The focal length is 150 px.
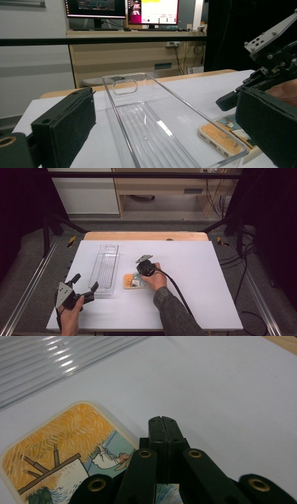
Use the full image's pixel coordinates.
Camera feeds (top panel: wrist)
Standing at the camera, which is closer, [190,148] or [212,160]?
[212,160]

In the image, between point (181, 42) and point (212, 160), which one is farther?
point (181, 42)

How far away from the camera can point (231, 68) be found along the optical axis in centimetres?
160.2

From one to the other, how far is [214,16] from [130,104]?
1.438 meters

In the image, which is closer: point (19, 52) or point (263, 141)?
point (263, 141)

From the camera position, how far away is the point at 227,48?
149.7cm

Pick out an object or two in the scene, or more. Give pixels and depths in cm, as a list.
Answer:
- wooden bench (140,52): 155.7 cm

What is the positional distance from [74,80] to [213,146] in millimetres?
1418

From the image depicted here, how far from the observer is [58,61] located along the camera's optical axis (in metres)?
1.263

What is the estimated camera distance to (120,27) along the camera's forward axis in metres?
1.983

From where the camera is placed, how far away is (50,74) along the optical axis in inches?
49.79

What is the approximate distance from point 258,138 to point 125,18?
187.8cm

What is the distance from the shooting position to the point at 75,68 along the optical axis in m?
1.373

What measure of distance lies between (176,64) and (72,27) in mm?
1360

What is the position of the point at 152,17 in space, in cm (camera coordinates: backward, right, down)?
(-183.0, 4.1, -80.7)

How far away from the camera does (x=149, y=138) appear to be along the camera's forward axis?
0.251m

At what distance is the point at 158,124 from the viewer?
0.287 metres

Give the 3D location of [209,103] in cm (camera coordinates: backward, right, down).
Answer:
(-37.0, 14.9, 4.9)
